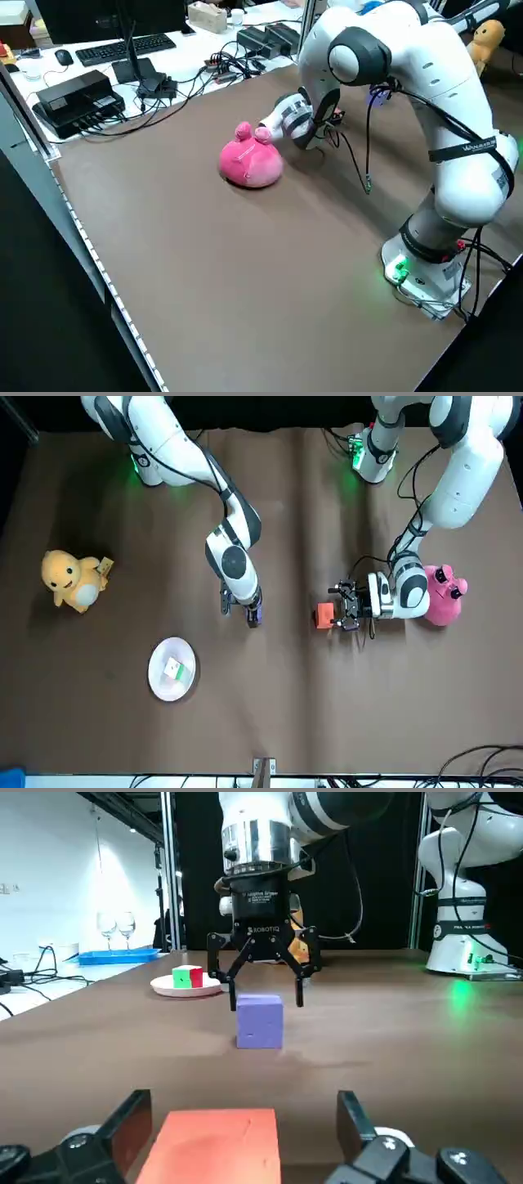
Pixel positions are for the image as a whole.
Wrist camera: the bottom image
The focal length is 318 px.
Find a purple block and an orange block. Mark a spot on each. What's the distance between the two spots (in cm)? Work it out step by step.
Purple block: at (260, 1022), depth ≈ 41.0 cm
Orange block: at (213, 1144), depth ≈ 15.7 cm
Offset in the image plane ≈ 4.3 cm
Depth offset = 41.0 − 15.7 = 25.3 cm
Distance = √(offset in the image plane² + depth offset²) = √(4.3² + 25.3²) = 25.7 cm
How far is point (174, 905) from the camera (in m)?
1.513
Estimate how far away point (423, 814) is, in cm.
139.4
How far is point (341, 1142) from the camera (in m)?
0.129
